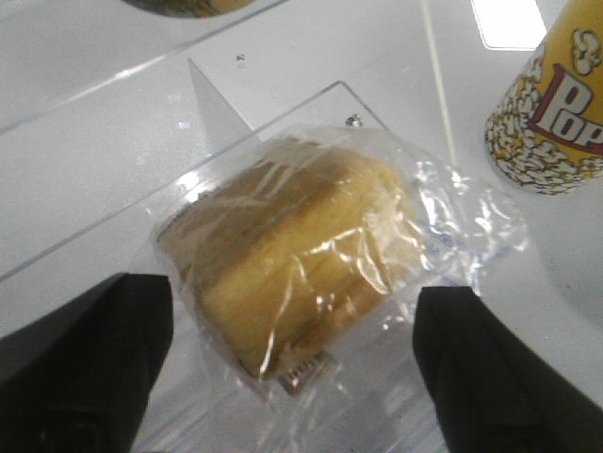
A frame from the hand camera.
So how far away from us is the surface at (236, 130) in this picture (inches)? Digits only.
14.0
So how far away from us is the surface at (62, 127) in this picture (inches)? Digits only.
13.4
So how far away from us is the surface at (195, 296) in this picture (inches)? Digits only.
5.2
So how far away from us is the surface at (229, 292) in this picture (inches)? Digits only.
5.0
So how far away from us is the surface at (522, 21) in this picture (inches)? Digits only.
17.2
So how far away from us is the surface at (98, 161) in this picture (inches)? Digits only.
13.0
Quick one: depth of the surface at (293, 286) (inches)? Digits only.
5.1
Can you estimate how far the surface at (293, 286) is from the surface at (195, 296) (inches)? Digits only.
1.1
